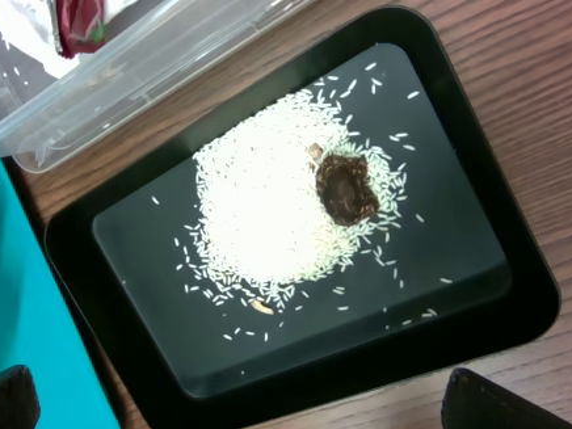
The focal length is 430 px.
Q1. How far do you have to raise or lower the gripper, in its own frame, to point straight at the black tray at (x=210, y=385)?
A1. down by 6.8 in

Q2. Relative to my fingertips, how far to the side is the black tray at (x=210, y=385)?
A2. left by 0.9 in

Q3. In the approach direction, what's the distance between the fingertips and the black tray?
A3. about 7.1 in

